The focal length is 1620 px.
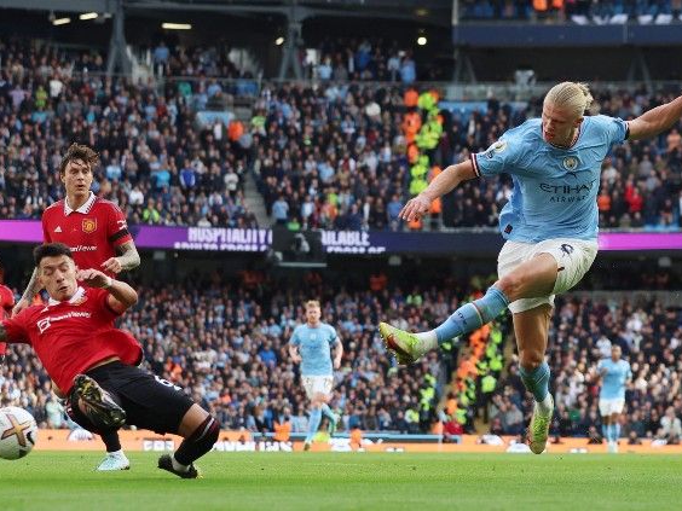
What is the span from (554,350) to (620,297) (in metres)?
4.62

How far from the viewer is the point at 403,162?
4764cm

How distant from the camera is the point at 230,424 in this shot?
128 feet

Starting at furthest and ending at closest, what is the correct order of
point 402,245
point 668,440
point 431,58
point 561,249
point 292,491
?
point 431,58 > point 402,245 > point 668,440 > point 561,249 > point 292,491

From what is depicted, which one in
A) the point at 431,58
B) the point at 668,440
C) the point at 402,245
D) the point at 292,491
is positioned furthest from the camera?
the point at 431,58

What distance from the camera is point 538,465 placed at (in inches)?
781

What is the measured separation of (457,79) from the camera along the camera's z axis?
5287 cm

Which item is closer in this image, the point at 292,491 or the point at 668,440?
the point at 292,491

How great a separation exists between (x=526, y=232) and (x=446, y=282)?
3316 centimetres

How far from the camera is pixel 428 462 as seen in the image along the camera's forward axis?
21821 mm

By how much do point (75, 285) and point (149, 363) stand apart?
28138 mm

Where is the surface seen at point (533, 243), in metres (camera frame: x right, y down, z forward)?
(1.73, -0.11, 14.50)

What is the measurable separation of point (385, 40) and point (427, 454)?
1135 inches

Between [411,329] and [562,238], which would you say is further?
[411,329]

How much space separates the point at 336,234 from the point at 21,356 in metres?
10.3

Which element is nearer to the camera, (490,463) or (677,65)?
(490,463)

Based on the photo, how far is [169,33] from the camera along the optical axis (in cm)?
5362

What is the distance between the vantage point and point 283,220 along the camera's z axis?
150 ft

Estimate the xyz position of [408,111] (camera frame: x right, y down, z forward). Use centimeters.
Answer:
(205, -439, 4933)

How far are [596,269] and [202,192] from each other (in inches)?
465

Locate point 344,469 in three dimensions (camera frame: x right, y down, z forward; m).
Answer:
(0.03, 2.29, 17.31)

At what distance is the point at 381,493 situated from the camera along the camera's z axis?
37.8 ft

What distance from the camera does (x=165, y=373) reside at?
131ft
